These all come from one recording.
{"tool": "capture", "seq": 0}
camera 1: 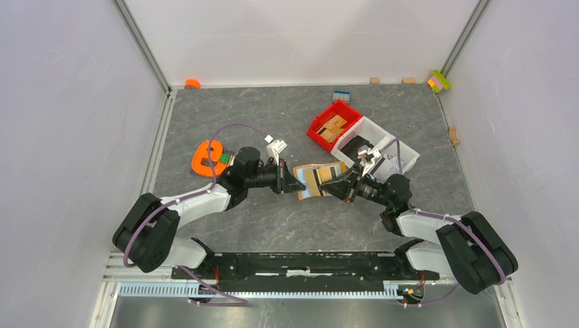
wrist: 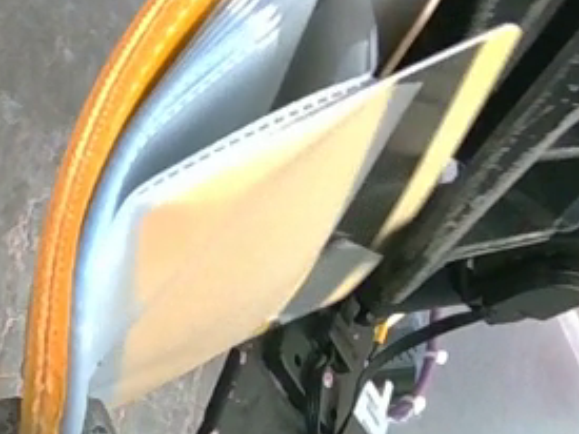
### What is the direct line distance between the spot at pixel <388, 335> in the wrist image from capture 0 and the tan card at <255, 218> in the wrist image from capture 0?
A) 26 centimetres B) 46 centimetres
B

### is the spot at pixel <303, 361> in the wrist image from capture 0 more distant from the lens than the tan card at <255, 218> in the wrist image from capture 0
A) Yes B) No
A

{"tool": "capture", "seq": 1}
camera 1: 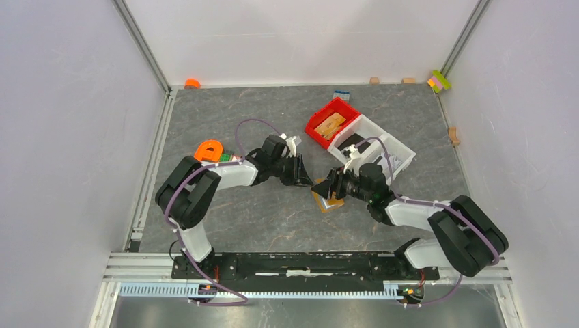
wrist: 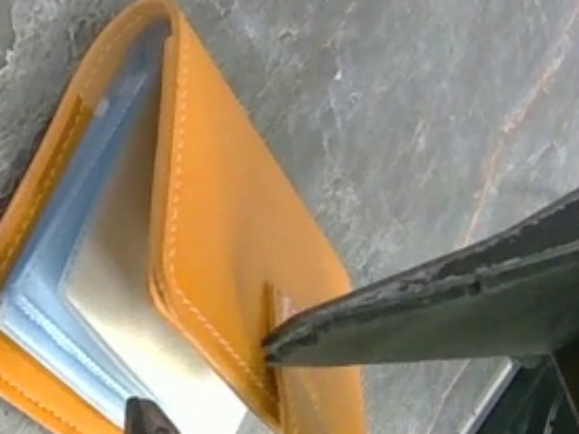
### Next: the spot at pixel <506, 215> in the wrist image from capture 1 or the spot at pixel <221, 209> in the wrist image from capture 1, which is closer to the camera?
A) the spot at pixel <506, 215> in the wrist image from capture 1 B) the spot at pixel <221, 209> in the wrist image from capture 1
B

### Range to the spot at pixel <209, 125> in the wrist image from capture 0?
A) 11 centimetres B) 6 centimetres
A

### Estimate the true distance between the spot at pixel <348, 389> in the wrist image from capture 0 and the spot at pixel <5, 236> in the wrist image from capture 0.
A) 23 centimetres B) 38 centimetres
A

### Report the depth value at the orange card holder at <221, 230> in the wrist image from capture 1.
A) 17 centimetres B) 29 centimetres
A

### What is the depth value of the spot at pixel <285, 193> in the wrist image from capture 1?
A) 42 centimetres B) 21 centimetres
B

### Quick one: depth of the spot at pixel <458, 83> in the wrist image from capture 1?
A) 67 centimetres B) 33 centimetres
B

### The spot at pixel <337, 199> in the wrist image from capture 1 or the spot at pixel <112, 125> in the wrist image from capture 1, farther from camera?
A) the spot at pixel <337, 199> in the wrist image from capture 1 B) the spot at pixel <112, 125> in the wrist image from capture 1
A

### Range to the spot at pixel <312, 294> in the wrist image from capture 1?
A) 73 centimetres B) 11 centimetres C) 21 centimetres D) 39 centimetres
C

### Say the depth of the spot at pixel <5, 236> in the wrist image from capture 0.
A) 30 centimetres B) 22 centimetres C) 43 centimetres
A

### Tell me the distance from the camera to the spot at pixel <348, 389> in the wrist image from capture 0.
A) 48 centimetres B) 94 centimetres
A

